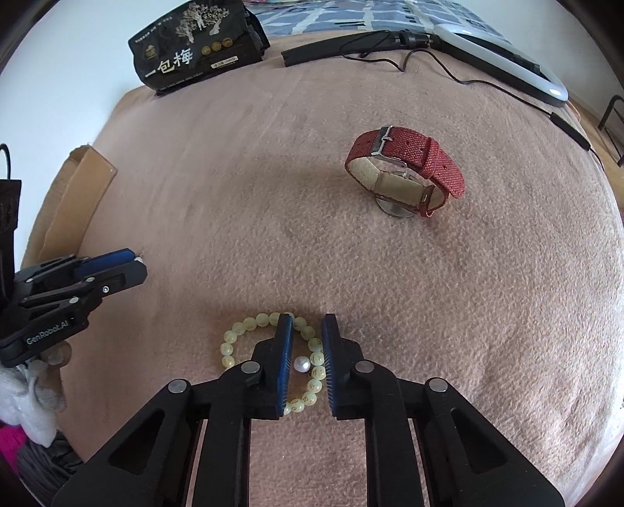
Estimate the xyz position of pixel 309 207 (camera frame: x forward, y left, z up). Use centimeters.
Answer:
(15.0, -0.1, 3.3)

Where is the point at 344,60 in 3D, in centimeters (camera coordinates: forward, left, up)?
(22.0, -4.6, 24.6)

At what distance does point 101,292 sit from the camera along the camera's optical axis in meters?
0.12

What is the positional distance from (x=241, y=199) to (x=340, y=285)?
9.5 cm

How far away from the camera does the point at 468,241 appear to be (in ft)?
0.39

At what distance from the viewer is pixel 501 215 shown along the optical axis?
11.7 cm

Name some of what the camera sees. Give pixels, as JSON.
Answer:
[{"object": "pale yellow bead bracelet", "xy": [316, 358]}, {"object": "white ring light", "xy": [502, 58]}, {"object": "red-strap watch", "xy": [406, 171]}]

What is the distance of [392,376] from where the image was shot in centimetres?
7.1

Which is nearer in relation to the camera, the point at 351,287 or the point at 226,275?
the point at 351,287

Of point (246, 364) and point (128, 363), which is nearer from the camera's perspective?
point (246, 364)

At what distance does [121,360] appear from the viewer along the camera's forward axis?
14.4 cm

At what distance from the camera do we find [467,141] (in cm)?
14.3

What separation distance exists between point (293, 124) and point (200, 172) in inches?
3.65

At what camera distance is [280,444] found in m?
0.10

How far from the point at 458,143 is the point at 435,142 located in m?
0.09

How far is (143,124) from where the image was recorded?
0.29 metres

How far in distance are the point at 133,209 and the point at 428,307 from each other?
0.27 m

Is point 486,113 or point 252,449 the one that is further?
point 486,113
